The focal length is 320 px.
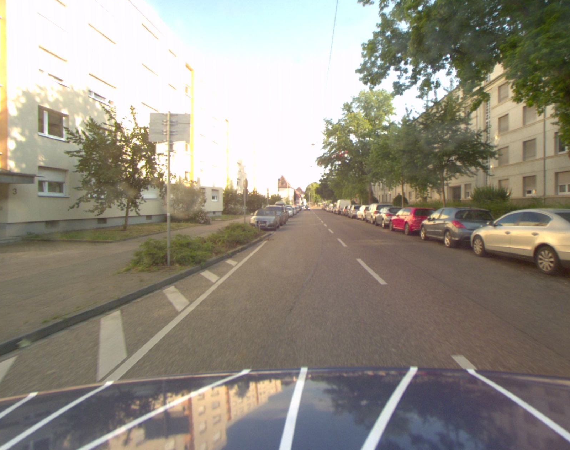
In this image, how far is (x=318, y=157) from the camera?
171ft

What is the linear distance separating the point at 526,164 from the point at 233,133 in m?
40.6

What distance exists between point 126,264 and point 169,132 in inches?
155

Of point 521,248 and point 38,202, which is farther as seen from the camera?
point 38,202

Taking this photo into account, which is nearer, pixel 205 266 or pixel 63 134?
pixel 205 266

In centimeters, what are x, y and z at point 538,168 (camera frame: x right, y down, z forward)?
(2030, -451, 2439)

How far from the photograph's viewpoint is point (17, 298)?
6193mm

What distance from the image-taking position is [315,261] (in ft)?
32.3

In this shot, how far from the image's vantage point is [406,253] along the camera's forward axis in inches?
425

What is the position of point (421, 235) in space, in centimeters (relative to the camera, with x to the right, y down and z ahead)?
(616, 45, 1423)

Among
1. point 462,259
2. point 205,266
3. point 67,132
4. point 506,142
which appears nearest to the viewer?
point 205,266

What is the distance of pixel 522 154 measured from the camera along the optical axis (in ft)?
85.6

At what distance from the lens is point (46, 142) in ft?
50.9

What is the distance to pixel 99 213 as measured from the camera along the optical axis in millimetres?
15664

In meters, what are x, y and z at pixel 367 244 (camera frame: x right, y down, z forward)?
(3.58, 0.79, 13.72)

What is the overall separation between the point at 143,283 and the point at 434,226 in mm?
10400

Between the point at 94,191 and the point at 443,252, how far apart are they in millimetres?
14683

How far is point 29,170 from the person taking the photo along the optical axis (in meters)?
14.8

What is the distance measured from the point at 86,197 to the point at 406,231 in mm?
15288

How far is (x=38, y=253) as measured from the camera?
1151cm

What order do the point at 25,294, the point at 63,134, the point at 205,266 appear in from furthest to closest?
1. the point at 63,134
2. the point at 205,266
3. the point at 25,294

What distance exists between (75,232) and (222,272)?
12.2m

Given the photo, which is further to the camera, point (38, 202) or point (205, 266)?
point (38, 202)
